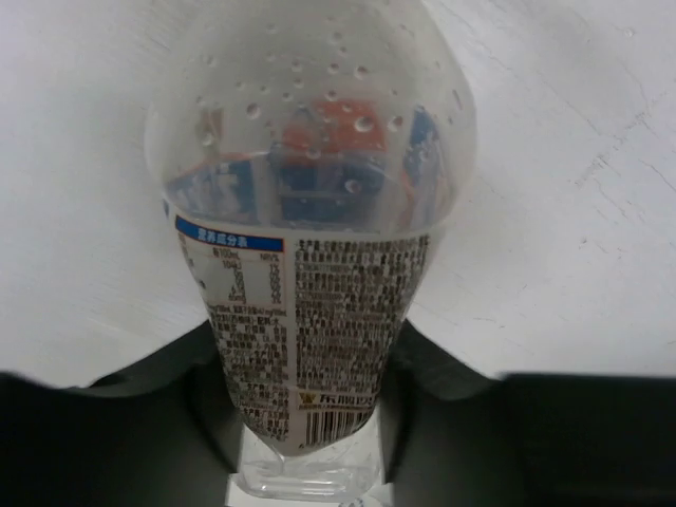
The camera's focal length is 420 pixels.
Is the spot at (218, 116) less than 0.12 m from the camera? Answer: yes
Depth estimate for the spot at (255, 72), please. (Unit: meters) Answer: Around 0.079 m.
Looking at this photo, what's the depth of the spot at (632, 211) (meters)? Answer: I'd say 0.146 m.
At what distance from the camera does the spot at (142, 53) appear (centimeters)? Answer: Looks like 11.6 cm.
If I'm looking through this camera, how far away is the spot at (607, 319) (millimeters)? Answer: Depth: 185 mm.
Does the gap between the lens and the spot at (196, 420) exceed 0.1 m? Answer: no
